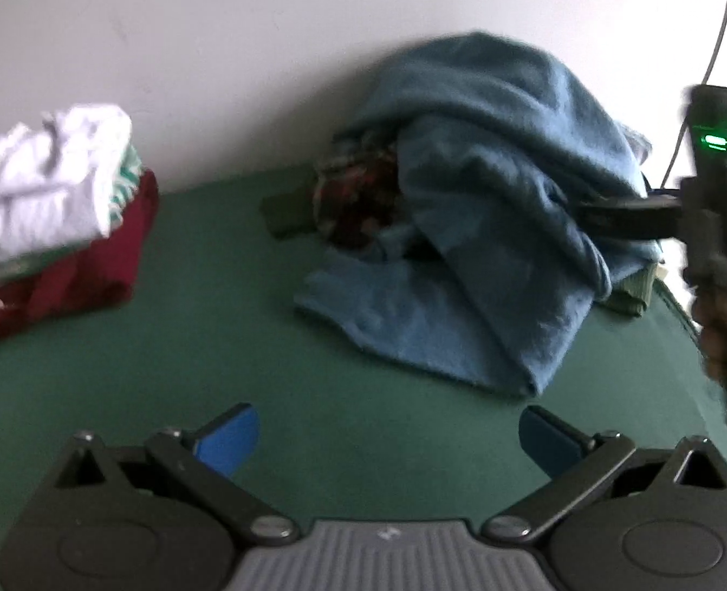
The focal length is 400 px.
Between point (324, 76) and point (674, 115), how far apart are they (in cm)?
55.7

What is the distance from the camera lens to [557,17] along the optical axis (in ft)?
1.172

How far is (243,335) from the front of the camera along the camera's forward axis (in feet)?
0.952

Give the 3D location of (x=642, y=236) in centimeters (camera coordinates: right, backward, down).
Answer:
(16.7, -20.0, -3.8)

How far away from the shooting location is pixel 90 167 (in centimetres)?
26.7

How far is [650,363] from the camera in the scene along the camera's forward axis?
0.254 meters

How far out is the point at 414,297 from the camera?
0.303m

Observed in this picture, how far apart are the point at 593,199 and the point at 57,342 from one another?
1.541 feet

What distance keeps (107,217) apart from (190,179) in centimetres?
17.8

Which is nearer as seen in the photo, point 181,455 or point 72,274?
point 181,455

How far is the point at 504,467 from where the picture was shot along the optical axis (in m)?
0.215

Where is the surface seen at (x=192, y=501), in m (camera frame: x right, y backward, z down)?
(-0.036, -0.070, 0.041)

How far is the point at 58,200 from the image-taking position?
250 mm

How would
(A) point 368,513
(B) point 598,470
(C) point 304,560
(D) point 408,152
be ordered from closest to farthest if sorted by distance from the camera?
(C) point 304,560, (B) point 598,470, (A) point 368,513, (D) point 408,152

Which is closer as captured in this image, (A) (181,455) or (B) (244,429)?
(A) (181,455)

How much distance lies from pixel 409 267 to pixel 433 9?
0.287 metres

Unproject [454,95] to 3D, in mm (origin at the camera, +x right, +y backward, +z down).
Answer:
(74, -305, -170)

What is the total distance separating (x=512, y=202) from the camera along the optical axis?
277 millimetres

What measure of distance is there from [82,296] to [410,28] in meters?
0.410

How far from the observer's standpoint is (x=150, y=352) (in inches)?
11.01

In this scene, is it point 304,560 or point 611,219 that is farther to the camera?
point 611,219

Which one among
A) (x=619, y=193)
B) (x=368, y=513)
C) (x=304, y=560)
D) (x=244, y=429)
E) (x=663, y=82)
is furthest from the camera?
(x=663, y=82)

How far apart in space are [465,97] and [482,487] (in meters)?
0.292
